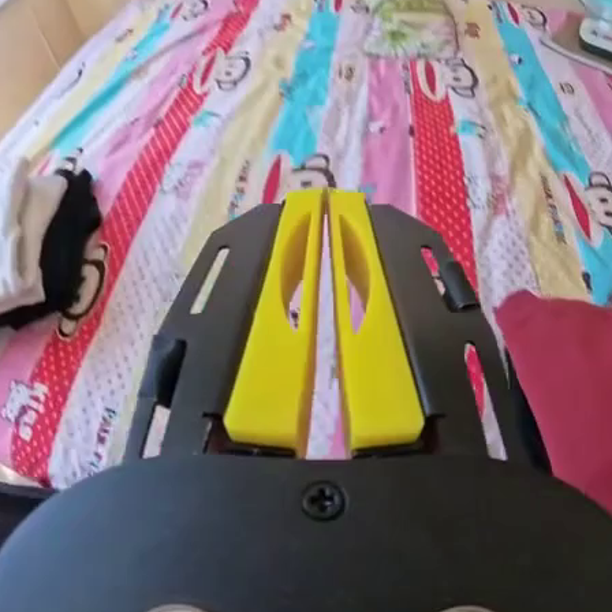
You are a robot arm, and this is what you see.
How far back from the lens is the surface at (x=131, y=354)? Answer: About 71 centimetres.
Distance from camera to the surface at (x=465, y=14): does it exceed 50 centimetres? Return a boolean. Answer: True
how far apart the surface at (x=202, y=152) and the surface at (x=465, y=14) Answer: About 115 centimetres.
Tell me the depth offset from the surface at (x=30, y=392) to the surface at (x=114, y=122). Answer: About 32 centimetres.
Depth check: is the surface at (x=202, y=152) in front of the surface at (x=533, y=388) from the camera's point of view? Return a boolean. Answer: False
Length of the straight line joining the surface at (x=398, y=485) and the surface at (x=131, y=354)? Answer: About 75 centimetres.
